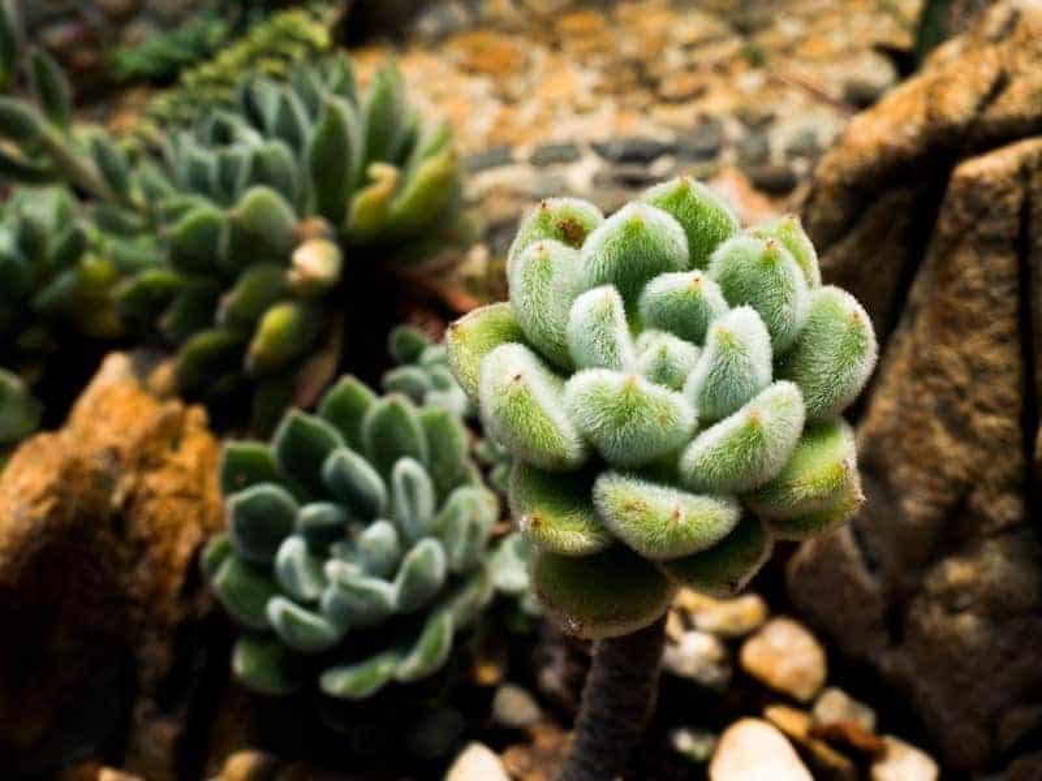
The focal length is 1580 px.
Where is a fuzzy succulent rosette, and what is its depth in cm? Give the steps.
Location: (666, 400)
Opposite edges: (642, 626), (685, 181)
Size in the image = √((685 - 642)² + (626 - 181)²) = 447 px
True size ≈ 8.4 cm
Distance = focal length · true size / size in the image = 1580 · 8.4 / 447 = 29.7 cm
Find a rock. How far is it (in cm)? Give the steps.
Location: (786, 659)
Opposite edges: (753, 635), (822, 684)
Size in the image = √((822 - 753)² + (684 - 635)²) = 85 px
True size ≈ 2.3 cm
Distance = focal length · true size / size in the image = 1580 · 2.3 / 85 = 42.8 cm
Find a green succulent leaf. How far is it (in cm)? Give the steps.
Location: (662, 516)
Opposite edges: (594, 501), (732, 529)
Size in the image = √((732 - 594)² + (529 - 501)²) = 141 px
True size ≈ 2.5 cm
Distance = focal length · true size / size in the image = 1580 · 2.5 / 141 = 28.0 cm
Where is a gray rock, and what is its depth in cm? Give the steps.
Location: (633, 150)
Opposite edges: (594, 150), (675, 149)
Size in the image = √((675 - 594)² + (150 - 149)²) = 81 px
True size ≈ 3.2 cm
Distance = focal length · true size / size in the image = 1580 · 3.2 / 81 = 62.4 cm
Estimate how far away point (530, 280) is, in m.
0.30
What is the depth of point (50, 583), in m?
0.43
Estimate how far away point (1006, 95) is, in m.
0.38
